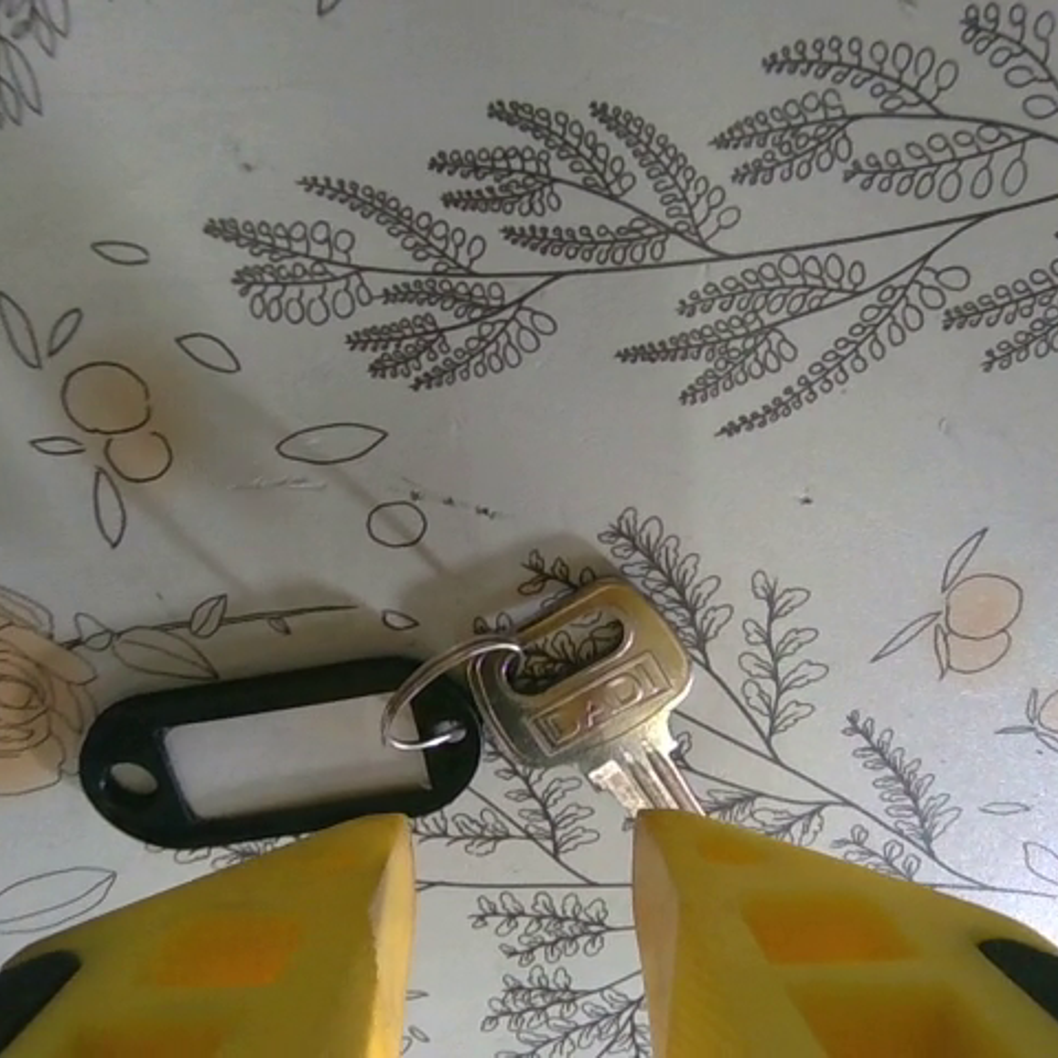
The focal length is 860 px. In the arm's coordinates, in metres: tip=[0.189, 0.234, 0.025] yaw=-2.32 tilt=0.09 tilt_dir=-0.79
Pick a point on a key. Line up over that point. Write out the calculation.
Key: pixel (576, 686)
Where the gripper would land: (523, 773)
Gap right in the image ≈ 0.006 m
Gap up in the image ≈ 0.014 m
Image right, in the arm's axes = (cos(yaw), sin(yaw)) = (cos(-2.32), sin(-2.32)) = (-0.681, -0.732)
Image up, in the arm's axes = (-sin(yaw), cos(yaw)) = (0.732, -0.681)
Move = gap right × image right + gap up × image up = 0.006 × (-0.681, -0.732) + 0.014 × (0.732, -0.681) = (0.006, -0.014) m
New position = tip + move = (0.189, 0.234) + (0.006, -0.014) = (0.195, 0.220) m
Length of the move = √(0.006² + (-0.014)²) = 0.015 m
Lined up to begin with (within 0.02 m)? 0.015 < 0.02, so yes
